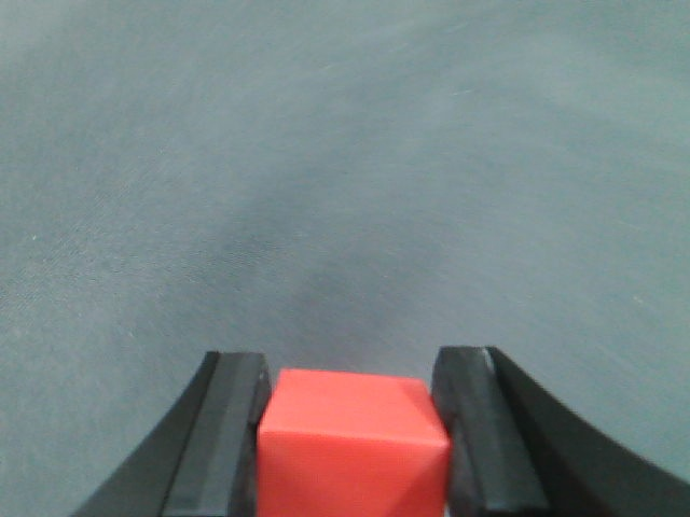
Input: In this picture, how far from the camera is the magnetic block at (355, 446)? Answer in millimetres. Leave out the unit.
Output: 94
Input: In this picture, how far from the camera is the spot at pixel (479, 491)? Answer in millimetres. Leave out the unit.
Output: 76
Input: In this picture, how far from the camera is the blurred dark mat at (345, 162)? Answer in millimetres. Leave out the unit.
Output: 377
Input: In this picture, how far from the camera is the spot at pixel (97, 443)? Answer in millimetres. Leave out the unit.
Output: 289
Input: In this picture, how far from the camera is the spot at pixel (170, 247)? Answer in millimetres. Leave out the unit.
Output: 342
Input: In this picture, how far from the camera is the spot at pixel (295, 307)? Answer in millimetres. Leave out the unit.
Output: 328
